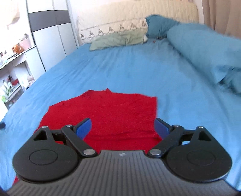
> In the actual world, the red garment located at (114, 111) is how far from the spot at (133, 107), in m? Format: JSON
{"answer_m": 0.071}
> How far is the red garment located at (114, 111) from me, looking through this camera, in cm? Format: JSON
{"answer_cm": 39.9}
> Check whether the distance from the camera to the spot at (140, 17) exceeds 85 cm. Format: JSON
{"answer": true}
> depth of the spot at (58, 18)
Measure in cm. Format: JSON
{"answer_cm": 110.4}
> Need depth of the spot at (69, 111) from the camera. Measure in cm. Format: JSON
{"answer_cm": 43.6}
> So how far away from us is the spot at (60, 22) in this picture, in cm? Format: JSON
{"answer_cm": 118.7}
